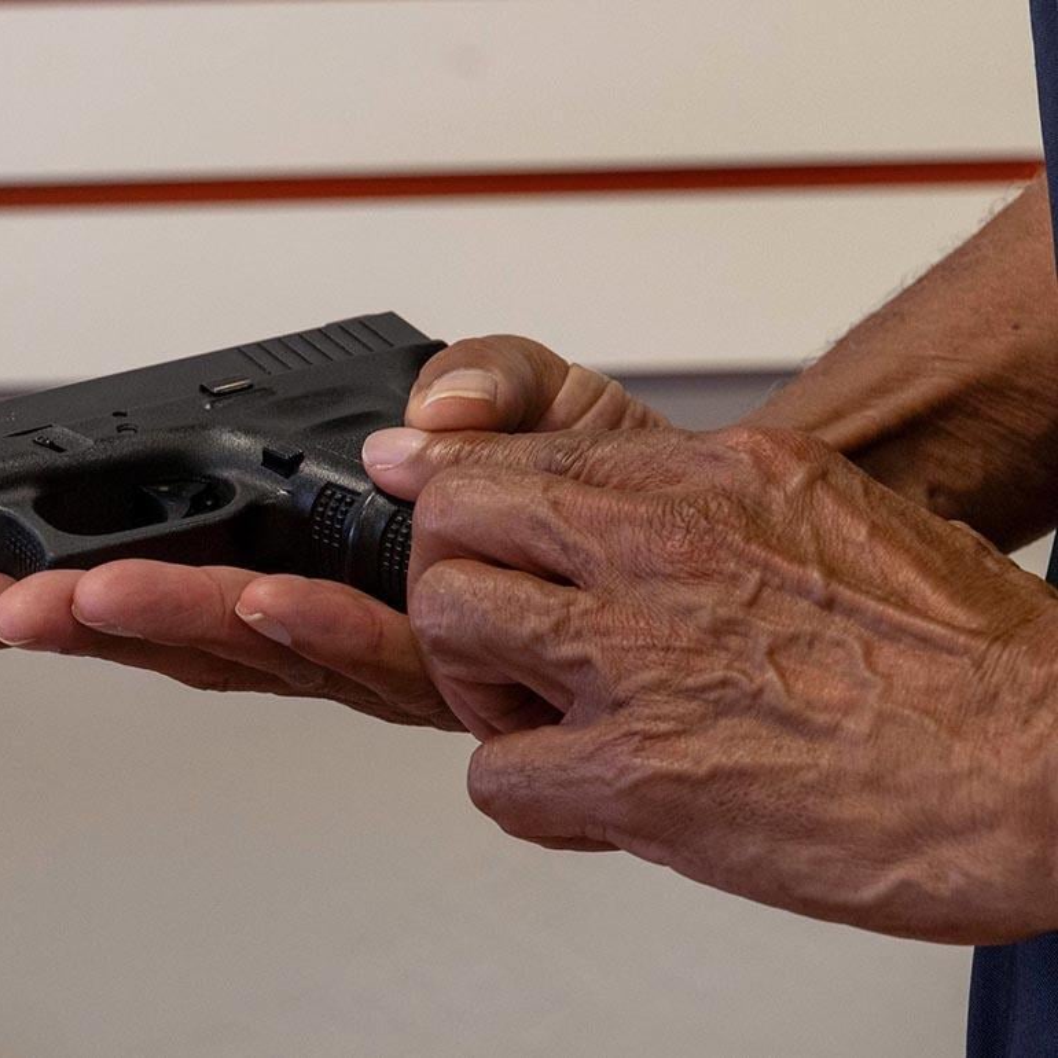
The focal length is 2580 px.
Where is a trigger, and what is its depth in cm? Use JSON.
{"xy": [177, 499], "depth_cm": 56.6}
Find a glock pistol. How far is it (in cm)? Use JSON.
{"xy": [55, 485], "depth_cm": 55.0}
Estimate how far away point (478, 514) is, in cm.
49.4
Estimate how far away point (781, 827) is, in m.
0.45
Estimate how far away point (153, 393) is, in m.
0.58
